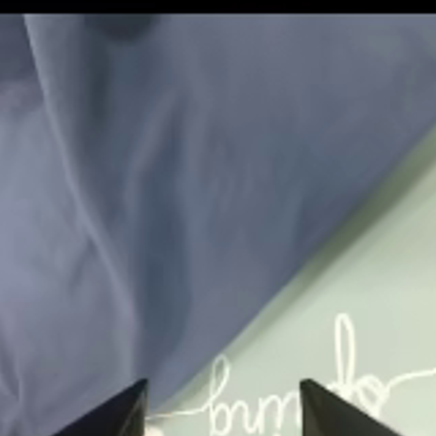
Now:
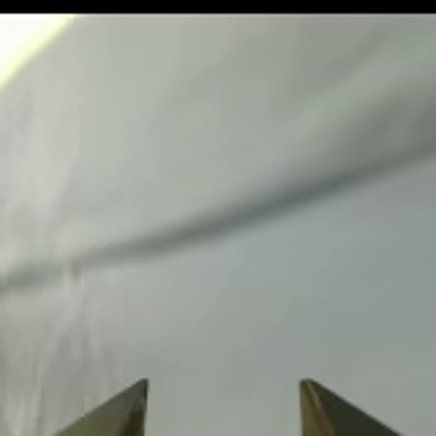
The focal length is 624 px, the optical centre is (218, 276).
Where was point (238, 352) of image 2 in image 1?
[106, 350]
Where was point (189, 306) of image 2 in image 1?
[52, 313]
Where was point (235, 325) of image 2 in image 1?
[97, 322]
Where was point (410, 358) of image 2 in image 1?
[252, 317]
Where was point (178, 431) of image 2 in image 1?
out of view
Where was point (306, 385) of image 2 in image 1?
on the gripper
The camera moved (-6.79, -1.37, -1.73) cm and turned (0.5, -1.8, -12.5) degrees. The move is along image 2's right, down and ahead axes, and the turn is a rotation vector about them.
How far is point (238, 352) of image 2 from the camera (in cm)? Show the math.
In image 1: (106, 350)
Lens distortion: small
Corrected for the turn = (106, 350) rotated by (-0.5, 1.8, 12.5) degrees = (112, 331)
Disparity in x = 112 - 238 = -126 px
Pixels from centre = 112 - 218 = -106 px
Depth = (focal length * move right - pixels from centre * move ahead) / disparity = (624 * (-6.79) - (-106) * (-1.73)) / (-126) = (-4236.96 - 183.38) / (-126) = -4420.34 / (-126) = 35.1 cm
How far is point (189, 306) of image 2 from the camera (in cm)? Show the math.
In image 1: (52, 313)
Lens distortion: small
Corrected for the turn = (52, 313) rotated by (-0.5, 1.8, 12.5) degrees = (68, 284)
Disparity in x = 68 - 189 = -121 px
Pixels from centre = 68 - 218 = -150 px
Depth = (focal length * move right - pixels from centre * move ahead) / disparity = (624 * (-6.79) - (-150) * (-1.73)) / (-121) = (-4236.96 - 259.5) / (-121) = -4496.46 / (-121) = 37.2 cm
